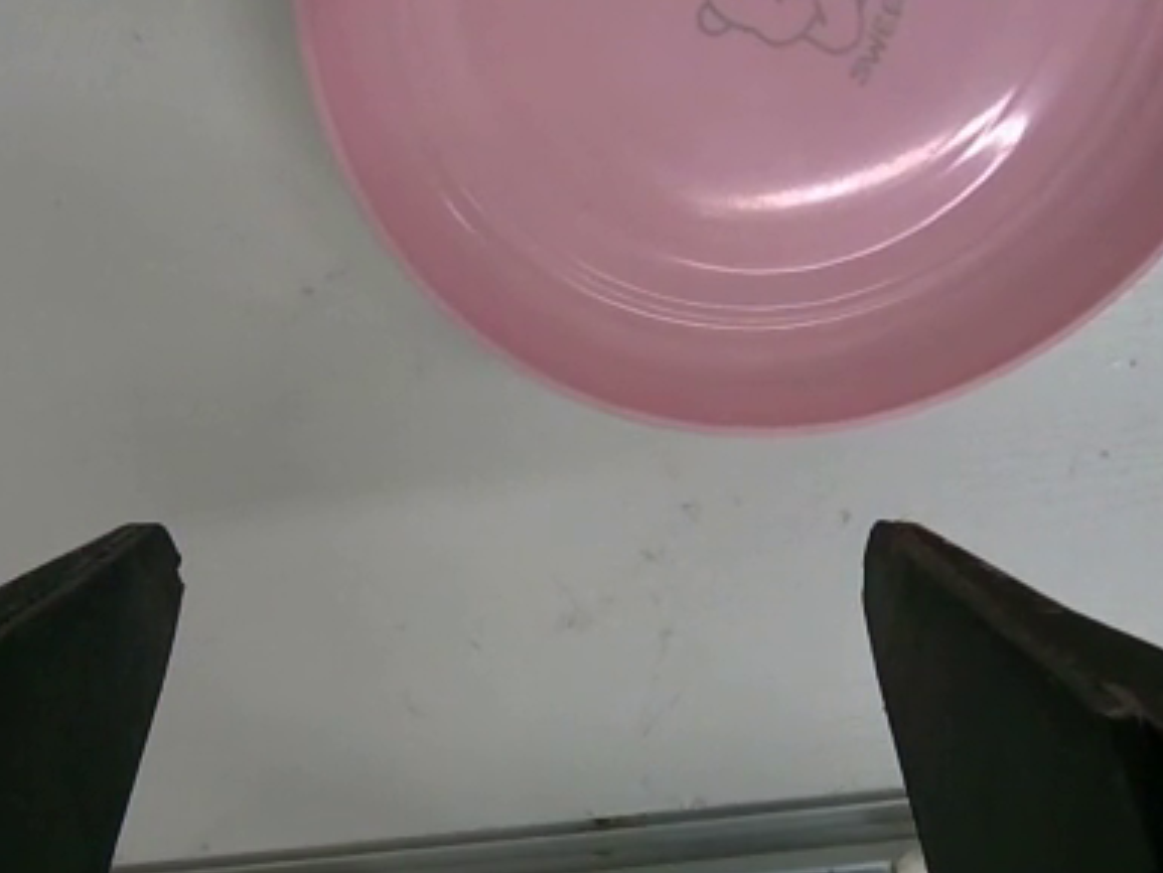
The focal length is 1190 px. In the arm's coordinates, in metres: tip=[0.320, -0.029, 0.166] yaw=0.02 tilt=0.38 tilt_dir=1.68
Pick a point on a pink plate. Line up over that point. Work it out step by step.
Pink plate: pixel (780, 37)
Where the gripper would land: (553, 197)
Gap right in the image: about 0.049 m
Gap up in the image: about 0.034 m
Image right, in the arm's axes = (cos(yaw), sin(yaw)) = (cos(0.02), sin(0.02)) = (1.000, 0.020)
Image up, in the arm's axes = (-sin(yaw), cos(yaw)) = (-0.020, 1.000)
Move = gap right * image right + gap up * image up = 0.049 * (1.000, 0.020) + 0.034 * (-0.020, 1.000) = (0.048, 0.035) m
Target = tip + move = (0.320, -0.029) + (0.048, 0.035) = (0.368, 0.006) m
Distance to move = sqrt(0.048^2 + 0.035^2) = 0.059 m
Lined up to begin with (within 0.02 m)? 0.059 >= 0.02, so no
